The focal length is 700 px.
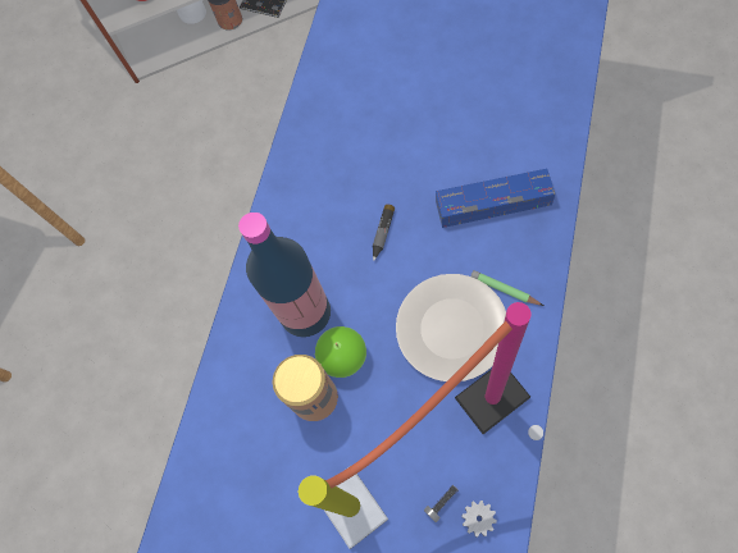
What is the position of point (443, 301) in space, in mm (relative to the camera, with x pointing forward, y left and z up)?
(1025, -110, -37)

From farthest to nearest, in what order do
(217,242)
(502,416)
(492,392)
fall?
(217,242) → (502,416) → (492,392)

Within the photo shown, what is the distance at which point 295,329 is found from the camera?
1.00m

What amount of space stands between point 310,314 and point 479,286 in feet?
0.82

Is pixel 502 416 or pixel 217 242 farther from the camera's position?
pixel 217 242

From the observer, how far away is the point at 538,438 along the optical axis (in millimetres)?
941

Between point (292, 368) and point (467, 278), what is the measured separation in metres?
0.30

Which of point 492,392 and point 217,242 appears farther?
point 217,242

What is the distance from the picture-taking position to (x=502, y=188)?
104.4 cm

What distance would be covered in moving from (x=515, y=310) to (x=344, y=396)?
0.43m

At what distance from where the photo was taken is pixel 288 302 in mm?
892

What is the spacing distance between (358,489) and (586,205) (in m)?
1.15

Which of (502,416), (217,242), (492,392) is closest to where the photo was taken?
(492,392)

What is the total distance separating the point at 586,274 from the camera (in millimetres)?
1735

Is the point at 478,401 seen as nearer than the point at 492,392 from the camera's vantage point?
No

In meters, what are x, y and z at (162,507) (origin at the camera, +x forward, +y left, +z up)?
(0.965, 0.276, -0.310)

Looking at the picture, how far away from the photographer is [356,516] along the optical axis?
91.9 centimetres

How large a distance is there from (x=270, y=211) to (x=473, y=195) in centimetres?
31.7

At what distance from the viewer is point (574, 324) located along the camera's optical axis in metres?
1.69

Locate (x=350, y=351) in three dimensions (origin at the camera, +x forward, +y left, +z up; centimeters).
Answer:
(95.2, 2.5, -10.1)

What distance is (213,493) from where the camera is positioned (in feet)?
3.17

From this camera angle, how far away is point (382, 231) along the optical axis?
3.485 feet

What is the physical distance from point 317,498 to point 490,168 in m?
0.63
